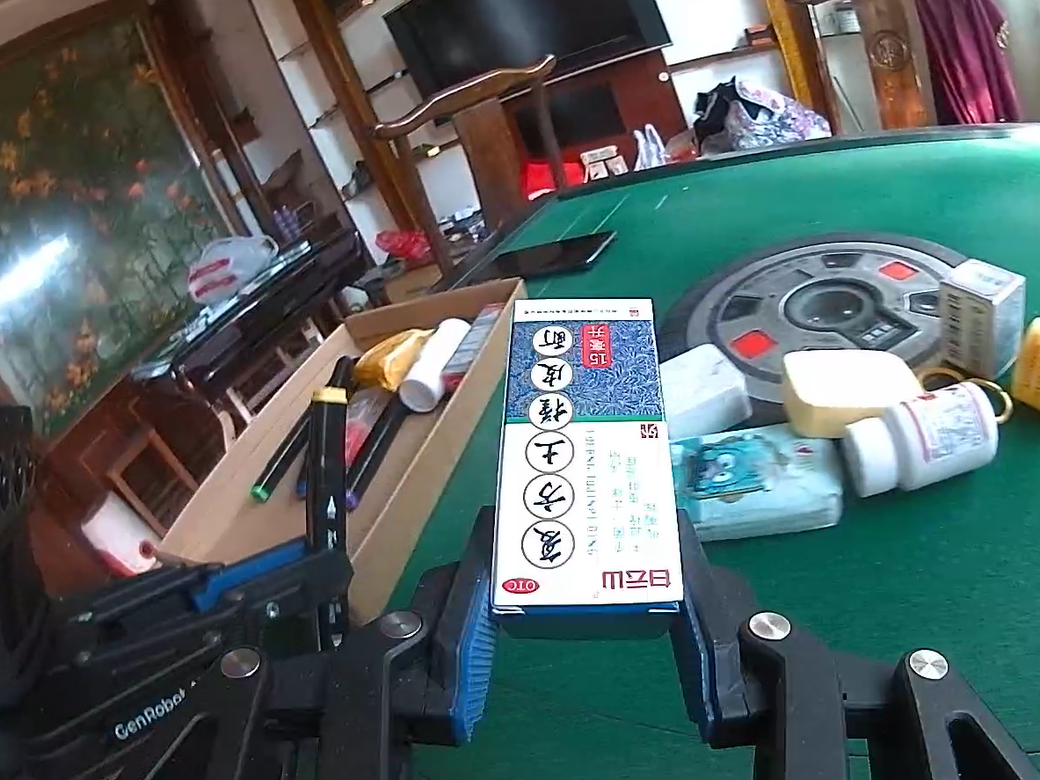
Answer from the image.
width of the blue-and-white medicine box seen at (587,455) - 0.03 meters
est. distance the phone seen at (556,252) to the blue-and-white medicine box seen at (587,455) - 0.48 meters
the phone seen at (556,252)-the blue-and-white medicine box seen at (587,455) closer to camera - the blue-and-white medicine box
